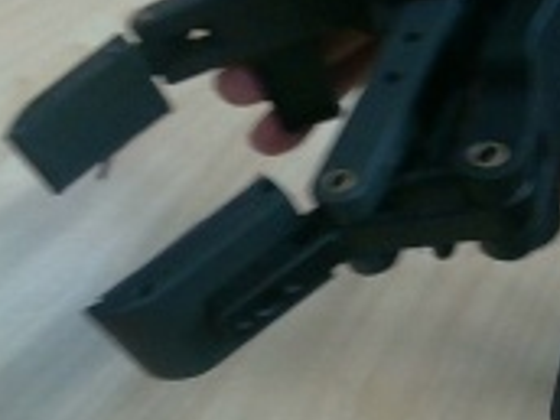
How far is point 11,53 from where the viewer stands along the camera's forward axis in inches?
13.75

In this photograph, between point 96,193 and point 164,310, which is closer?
point 164,310

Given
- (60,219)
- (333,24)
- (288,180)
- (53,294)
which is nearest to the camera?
(333,24)

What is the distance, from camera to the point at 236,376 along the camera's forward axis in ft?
0.900

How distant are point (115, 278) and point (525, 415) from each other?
0.181 metres

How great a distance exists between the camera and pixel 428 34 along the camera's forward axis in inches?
5.76

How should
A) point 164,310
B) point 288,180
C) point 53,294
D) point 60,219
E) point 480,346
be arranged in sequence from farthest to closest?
point 288,180 → point 480,346 → point 60,219 → point 53,294 → point 164,310

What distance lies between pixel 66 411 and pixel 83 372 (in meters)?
0.017

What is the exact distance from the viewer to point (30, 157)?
0.171 metres

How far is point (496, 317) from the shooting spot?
0.342m

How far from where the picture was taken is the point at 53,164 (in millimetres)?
175

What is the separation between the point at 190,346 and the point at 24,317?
0.159 m

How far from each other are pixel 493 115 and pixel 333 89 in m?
0.073

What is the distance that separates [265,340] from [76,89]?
0.493 ft

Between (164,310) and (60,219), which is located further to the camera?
(60,219)

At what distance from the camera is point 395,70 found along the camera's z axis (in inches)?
5.57

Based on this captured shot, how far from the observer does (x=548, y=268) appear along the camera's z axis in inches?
14.80

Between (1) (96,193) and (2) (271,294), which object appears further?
(1) (96,193)

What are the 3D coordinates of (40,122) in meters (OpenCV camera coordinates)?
(-0.059, -0.022, 0.169)

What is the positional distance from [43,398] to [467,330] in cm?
19.0

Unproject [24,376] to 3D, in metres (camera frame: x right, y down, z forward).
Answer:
(-0.093, 0.061, 0.243)

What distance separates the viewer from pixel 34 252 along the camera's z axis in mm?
278

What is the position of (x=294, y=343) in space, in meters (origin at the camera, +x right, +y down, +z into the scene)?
(0.005, 0.055, 0.294)
